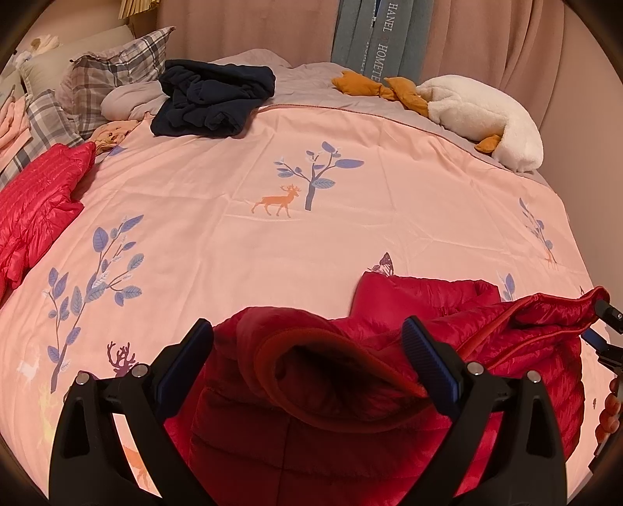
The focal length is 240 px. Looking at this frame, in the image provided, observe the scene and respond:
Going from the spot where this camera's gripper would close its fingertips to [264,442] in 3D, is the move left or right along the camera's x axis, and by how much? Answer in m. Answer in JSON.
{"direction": "left", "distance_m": 0.025}

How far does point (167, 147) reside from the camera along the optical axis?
16.58 inches

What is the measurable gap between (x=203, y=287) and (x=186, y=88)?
491 mm

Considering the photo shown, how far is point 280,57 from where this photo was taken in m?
0.925

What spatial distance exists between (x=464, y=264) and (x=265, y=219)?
29.5 centimetres

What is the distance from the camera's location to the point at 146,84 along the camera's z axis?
1.624 feet

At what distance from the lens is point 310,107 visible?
18.73 inches

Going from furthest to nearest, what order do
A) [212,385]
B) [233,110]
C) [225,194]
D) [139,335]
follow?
[233,110]
[225,194]
[139,335]
[212,385]

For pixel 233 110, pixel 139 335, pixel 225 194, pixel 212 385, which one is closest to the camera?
pixel 212 385

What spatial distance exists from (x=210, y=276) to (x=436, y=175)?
1.617 feet

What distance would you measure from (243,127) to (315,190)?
0.825ft

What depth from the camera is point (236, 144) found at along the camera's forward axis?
450 mm

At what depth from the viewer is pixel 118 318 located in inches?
7.76

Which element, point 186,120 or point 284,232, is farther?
point 186,120

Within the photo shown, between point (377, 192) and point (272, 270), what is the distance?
0.232 metres

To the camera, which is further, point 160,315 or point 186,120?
point 186,120

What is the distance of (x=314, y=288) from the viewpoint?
10.10 inches

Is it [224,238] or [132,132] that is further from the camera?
[132,132]

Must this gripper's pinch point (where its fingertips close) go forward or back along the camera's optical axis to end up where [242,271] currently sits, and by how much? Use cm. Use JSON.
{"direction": "forward", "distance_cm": 12.9}

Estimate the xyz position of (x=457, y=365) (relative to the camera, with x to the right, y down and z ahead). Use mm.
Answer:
(55, 41, 69)

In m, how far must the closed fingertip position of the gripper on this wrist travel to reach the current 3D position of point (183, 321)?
0.154

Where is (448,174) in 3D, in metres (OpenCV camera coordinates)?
(0.328, -0.185, 0.474)

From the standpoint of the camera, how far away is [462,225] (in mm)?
361

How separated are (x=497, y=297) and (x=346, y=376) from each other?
234mm

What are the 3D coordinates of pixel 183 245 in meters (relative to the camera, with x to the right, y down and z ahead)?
(-0.157, -0.010, 0.273)

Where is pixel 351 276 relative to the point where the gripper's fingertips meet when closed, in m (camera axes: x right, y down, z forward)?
(0.049, -0.008, 0.141)

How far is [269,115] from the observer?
48.5 centimetres
